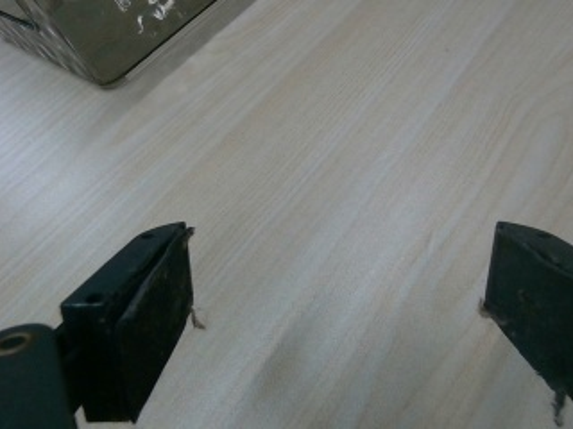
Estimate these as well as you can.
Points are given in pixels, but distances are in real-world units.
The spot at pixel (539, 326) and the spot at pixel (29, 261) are 195 mm apart.
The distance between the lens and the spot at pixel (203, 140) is 197 mm.
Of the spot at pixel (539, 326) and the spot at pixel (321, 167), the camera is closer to the spot at pixel (539, 326).
